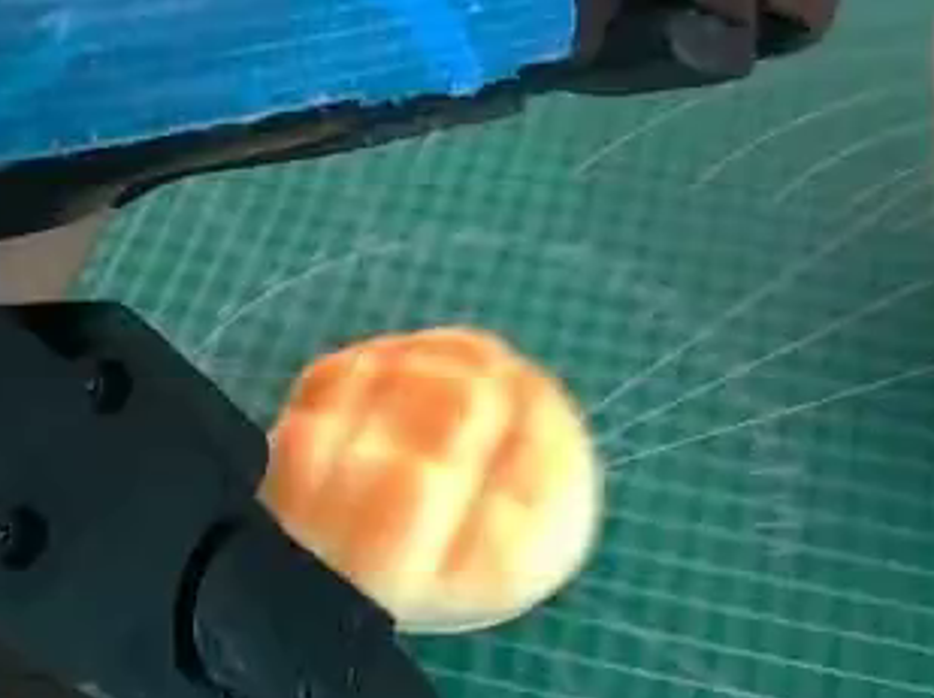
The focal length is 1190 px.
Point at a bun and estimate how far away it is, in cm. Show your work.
Pixel: (436, 478)
Edge pixels: (315, 364), (570, 582)
Size in pixels = sqrt((570 - 315)^2 + (582 - 364)^2) = 335 px
Actual size: about 7.8 cm
Distance = focal length * actual size / size in pixels = 1190 * 7.8 / 335 = 27.7 cm
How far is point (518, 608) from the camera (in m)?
0.27
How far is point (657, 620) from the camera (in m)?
0.28
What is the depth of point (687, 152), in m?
0.37
